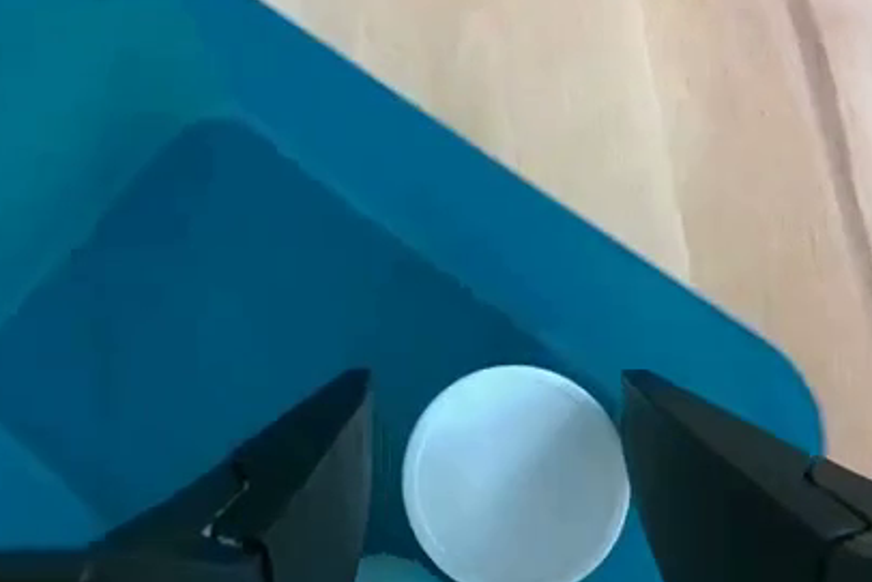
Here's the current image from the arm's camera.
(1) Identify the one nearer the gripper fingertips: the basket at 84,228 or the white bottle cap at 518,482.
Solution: That would be the white bottle cap.
